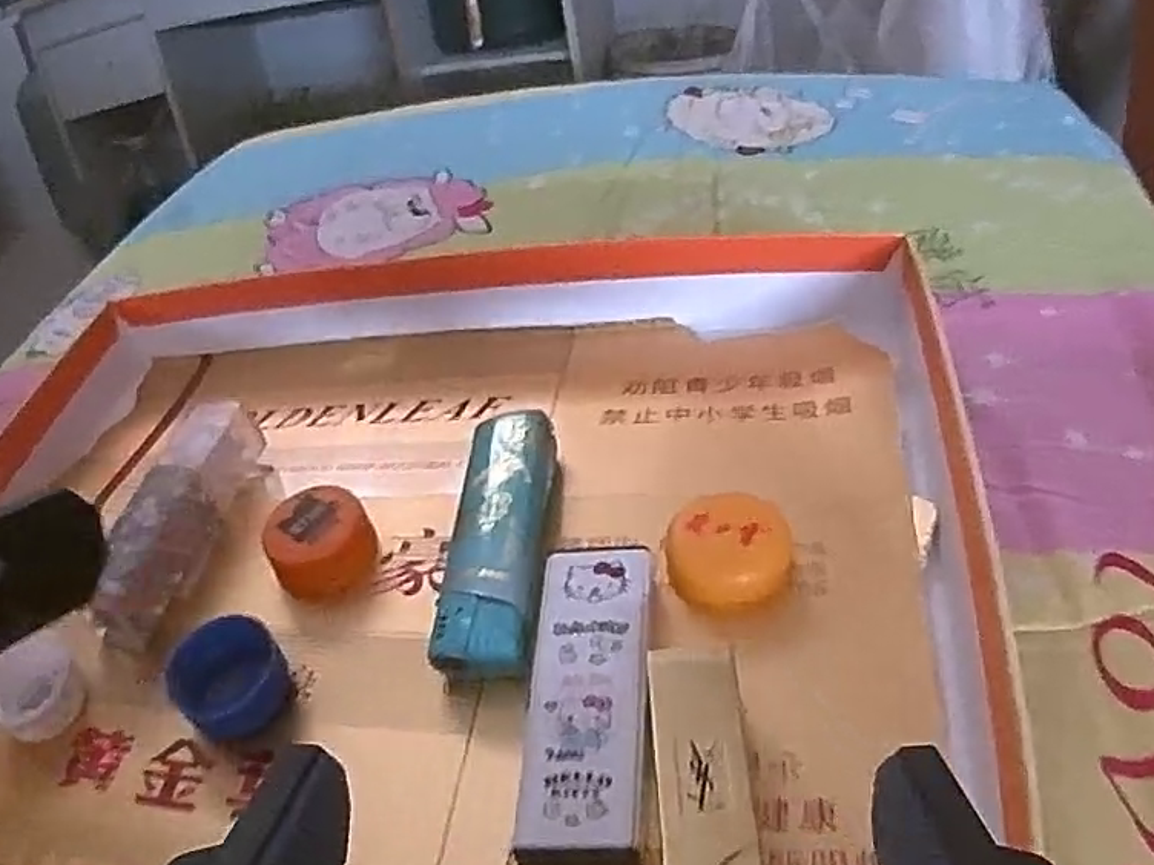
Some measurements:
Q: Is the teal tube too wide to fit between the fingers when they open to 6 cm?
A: No.
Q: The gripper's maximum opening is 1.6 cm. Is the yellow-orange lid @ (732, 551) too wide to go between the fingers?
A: Yes.
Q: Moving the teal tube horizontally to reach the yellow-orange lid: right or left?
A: Right.
